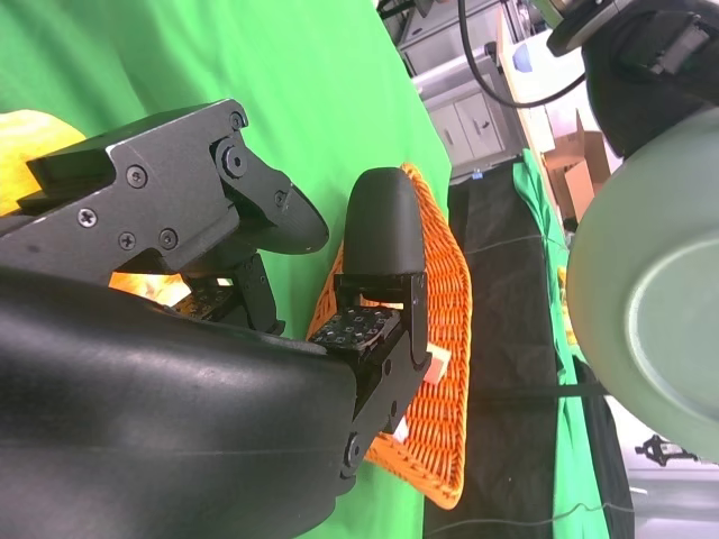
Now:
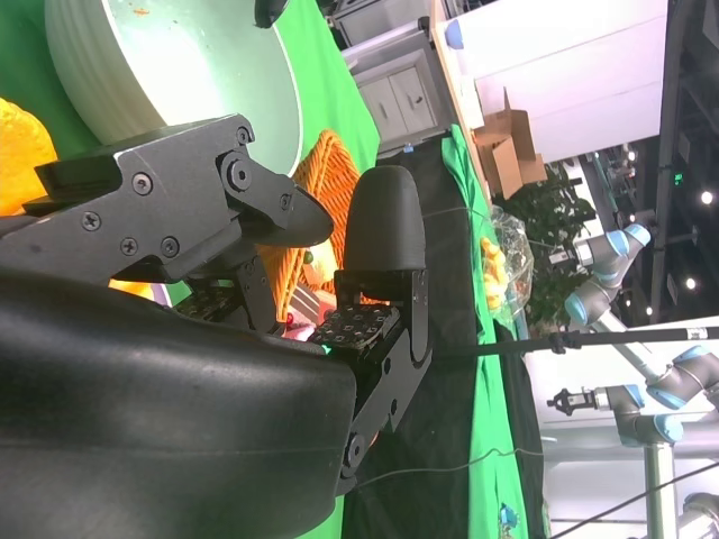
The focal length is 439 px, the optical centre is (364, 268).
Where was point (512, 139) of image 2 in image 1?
[586, 162]
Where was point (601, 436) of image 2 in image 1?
[701, 492]
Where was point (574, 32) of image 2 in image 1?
hidden
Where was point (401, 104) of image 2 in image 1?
[467, 130]
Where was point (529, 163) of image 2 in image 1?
[603, 185]
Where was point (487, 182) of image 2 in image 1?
[558, 206]
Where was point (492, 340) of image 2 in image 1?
[573, 380]
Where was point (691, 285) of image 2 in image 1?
out of view
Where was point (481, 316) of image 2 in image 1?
[560, 352]
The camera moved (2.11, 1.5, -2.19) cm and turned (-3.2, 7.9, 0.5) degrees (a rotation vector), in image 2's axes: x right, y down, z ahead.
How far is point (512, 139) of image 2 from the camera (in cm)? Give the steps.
Same point in image 1: (586, 162)
Lens distortion: small
With the camera's turn undone = (586, 162) rotated by (3.2, -7.9, -0.5) degrees = (516, 141)
Shift in x = 516 - 512 = 4 px, too small to triangulate
Depth ~ 252.7 cm
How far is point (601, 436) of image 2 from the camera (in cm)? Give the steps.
Same point in image 1: (701, 492)
Lens distortion: small
With the camera's turn undone = (701, 492) rotated by (3.2, -7.9, -0.5) degrees = (608, 442)
Shift in x = 608 - 601 = 7 px, too small to triangulate
Depth ~ 148.1 cm
